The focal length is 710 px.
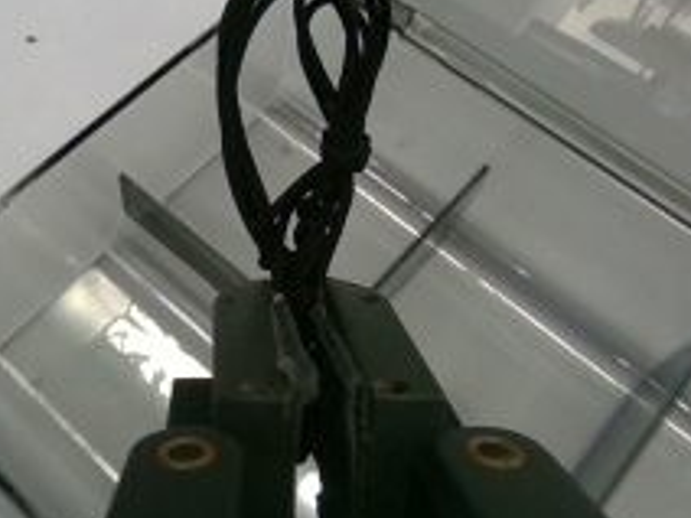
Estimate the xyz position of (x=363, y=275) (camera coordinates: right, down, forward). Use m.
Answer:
(0.004, 0.004, 0.184)

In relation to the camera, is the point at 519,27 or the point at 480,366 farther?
the point at 519,27

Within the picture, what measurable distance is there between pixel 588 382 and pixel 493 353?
2.3 cm

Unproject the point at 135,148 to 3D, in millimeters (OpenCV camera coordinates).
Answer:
(-48, -25, 158)

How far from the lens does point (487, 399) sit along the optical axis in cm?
17.4

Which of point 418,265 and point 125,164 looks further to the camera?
point 418,265

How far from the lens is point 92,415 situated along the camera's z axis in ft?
0.516

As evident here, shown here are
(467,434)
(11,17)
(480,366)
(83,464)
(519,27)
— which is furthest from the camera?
(519,27)

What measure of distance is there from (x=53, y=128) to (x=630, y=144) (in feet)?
0.531

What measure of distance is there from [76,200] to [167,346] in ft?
0.137

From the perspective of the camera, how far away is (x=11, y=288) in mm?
148

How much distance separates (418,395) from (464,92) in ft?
0.495

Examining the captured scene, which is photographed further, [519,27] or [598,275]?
[519,27]

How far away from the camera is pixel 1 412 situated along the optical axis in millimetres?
154

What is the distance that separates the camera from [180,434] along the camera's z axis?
7.4cm

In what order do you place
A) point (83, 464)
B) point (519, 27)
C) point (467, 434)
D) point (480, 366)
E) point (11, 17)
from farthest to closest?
point (519, 27), point (11, 17), point (480, 366), point (83, 464), point (467, 434)

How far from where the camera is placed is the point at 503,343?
0.181 metres

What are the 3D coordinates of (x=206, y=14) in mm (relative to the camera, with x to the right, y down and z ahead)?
(-43, -75, 217)

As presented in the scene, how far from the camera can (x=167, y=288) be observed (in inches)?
6.83

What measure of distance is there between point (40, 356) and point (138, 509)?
4.49 inches

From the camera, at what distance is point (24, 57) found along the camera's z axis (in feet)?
0.656

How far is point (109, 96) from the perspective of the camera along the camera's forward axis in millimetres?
198

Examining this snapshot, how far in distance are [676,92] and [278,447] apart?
0.636 feet
